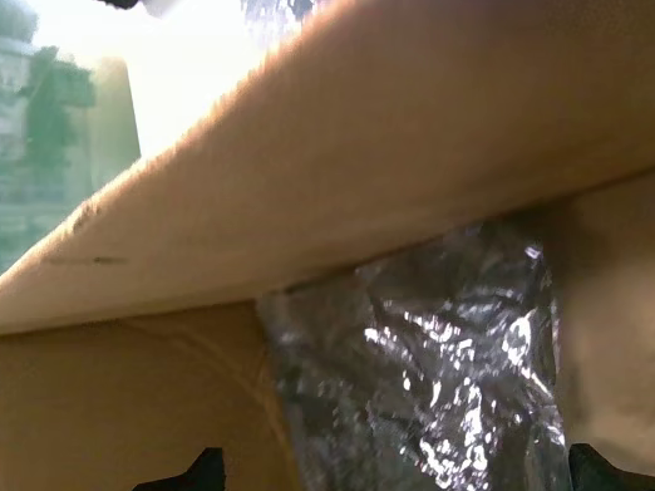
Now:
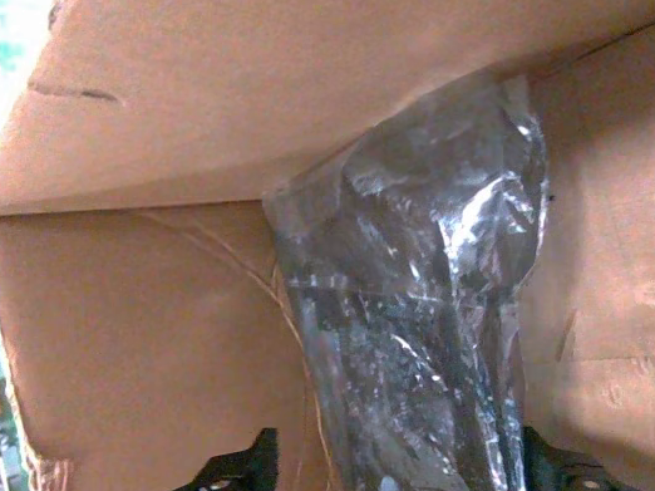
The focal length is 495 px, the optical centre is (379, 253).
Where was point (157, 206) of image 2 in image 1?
[144, 314]
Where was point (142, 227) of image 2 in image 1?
[127, 337]
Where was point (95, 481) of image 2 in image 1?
out of view
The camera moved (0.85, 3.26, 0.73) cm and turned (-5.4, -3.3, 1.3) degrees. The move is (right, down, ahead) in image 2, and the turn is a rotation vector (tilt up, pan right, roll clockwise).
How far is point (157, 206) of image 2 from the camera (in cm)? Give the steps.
Match in image 1: (144, 314)
Lens distortion: small
Without the rotation = (144, 314) rotated by (5.4, 3.3, -1.3) degrees = (181, 271)
Parallax in y = 271 - 206 = 65 px
Pixels from centre = 271 - 253 = 18 px
Depth = (focal length * move down - pixels from centre * move ahead) / parallax = (495 * 3.26 - 18 * 0.73) / 65 = (1613.7 - 13.14) / 65 = 1600.56 / 65 = 24.6 cm
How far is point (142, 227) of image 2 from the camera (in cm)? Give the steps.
Match in image 1: (127, 337)
Lens distortion: small
Without the rotation = (127, 337) rotated by (5.4, 3.3, -1.3) degrees = (166, 293)
Parallax in y = 293 - 227 = 66 px
Pixels from centre = 293 - 253 = 40 px
Depth = (focal length * move down - pixels from centre * move ahead) / parallax = (495 * 3.26 - 40 * 0.73) / 66 = (1613.7 - 29.2) / 66 = 1584.5 / 66 = 24.0 cm
